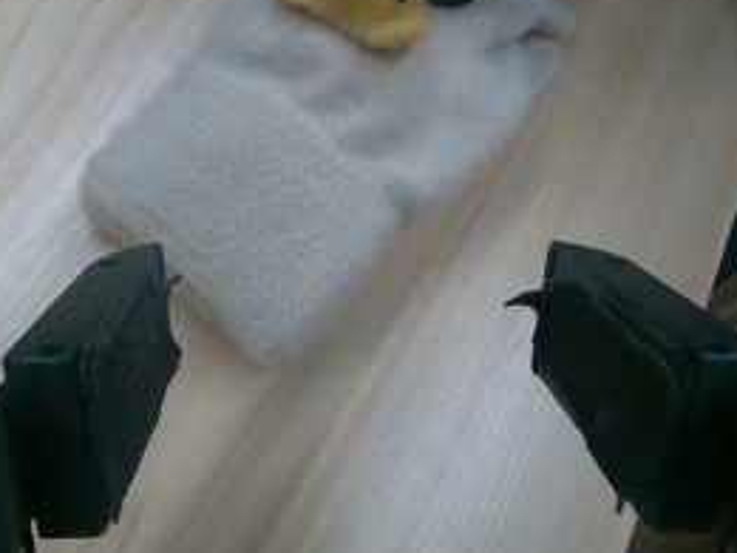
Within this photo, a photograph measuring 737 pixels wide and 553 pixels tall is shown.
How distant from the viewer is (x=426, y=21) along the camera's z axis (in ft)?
0.533

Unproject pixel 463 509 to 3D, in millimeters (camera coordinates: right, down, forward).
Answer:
(27, 66, 175)

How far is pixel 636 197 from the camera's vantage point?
0.757 feet

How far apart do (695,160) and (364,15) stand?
15.3 cm

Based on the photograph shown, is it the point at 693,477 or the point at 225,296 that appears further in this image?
the point at 225,296

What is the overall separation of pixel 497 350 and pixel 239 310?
3.39 inches

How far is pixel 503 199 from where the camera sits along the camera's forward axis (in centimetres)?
21.7

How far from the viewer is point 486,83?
18.7cm

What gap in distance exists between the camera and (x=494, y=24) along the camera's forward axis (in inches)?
7.70

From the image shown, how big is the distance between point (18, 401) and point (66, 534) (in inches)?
0.74

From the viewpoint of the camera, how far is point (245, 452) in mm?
166

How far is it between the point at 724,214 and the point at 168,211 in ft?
0.653

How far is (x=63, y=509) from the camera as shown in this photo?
71 millimetres

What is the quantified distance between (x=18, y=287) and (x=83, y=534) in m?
0.118

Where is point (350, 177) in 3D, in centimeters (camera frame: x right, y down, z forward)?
(-0.5, -2.5, 16.0)

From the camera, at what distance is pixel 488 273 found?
0.673ft

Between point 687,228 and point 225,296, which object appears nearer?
point 225,296

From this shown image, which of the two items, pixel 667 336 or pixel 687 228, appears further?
pixel 687 228

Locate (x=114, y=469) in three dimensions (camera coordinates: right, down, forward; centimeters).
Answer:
(-3.2, 2.4, 7.5)

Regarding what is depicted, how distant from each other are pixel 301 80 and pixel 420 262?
0.230ft

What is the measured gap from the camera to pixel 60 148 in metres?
0.185

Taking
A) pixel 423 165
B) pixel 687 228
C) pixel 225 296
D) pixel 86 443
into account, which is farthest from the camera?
pixel 687 228

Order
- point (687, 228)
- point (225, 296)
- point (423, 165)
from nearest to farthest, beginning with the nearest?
1. point (225, 296)
2. point (423, 165)
3. point (687, 228)
